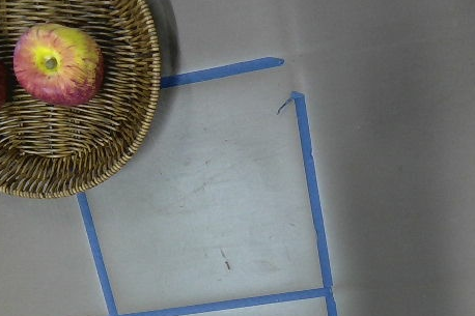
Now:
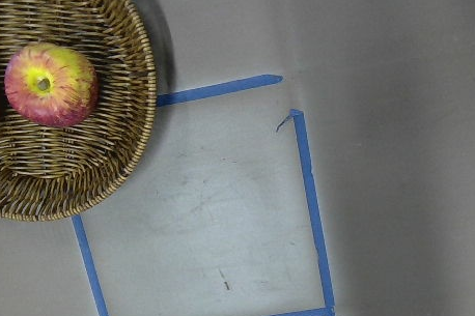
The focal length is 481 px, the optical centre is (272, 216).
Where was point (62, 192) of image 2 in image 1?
[68, 171]
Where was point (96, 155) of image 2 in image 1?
[102, 136]
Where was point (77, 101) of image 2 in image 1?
[83, 80]
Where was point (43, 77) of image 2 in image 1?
[50, 56]
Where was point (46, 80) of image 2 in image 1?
[53, 59]
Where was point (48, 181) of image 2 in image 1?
[54, 160]
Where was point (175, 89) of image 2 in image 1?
[179, 71]
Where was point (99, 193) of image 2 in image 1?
[104, 171]
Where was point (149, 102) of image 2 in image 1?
[154, 82]
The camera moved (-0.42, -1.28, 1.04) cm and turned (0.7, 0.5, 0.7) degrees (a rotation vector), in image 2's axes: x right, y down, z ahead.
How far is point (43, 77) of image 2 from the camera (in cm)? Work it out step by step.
Same point in image 1: (50, 56)
Lens distortion: small
Corrected for the turn = (50, 56) rotated by (-0.7, -0.5, -0.7) degrees = (44, 65)
Disparity in y = 65 - 77 = -12 px
Pixels from centre = 65 - 216 = -151 px
Depth = (focal length * move down - pixels from centre * move ahead) / disparity = (481 * (-1.28) - (-151) * 1.04) / (-12) = (-615.68 - (-157.04)) / (-12) = -458.64 / (-12) = 38.2 cm
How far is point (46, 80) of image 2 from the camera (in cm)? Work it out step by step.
Same point in image 1: (53, 59)
Lens distortion: small
Corrected for the turn = (53, 59) rotated by (-0.7, -0.5, -0.7) degrees = (47, 68)
Disparity in y = 68 - 80 = -12 px
Pixels from centre = 68 - 216 = -148 px
Depth = (focal length * move down - pixels from centre * move ahead) / disparity = (481 * (-1.28) - (-148) * 1.04) / (-12) = (-615.68 - (-153.92)) / (-12) = -461.76 / (-12) = 38.5 cm
